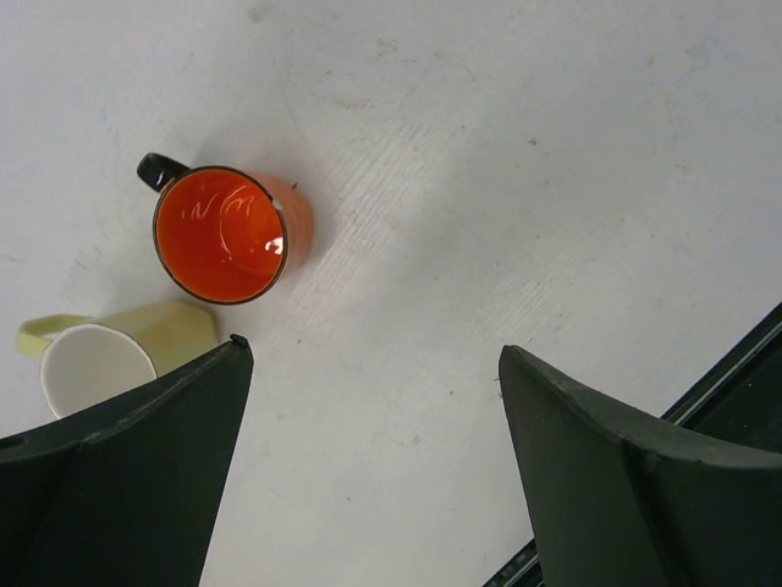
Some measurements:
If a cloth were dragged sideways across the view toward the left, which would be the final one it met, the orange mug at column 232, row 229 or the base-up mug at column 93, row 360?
the base-up mug
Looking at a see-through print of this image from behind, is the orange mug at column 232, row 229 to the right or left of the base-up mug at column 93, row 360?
left
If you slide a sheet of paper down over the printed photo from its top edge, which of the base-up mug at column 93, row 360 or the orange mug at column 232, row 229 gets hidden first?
the orange mug
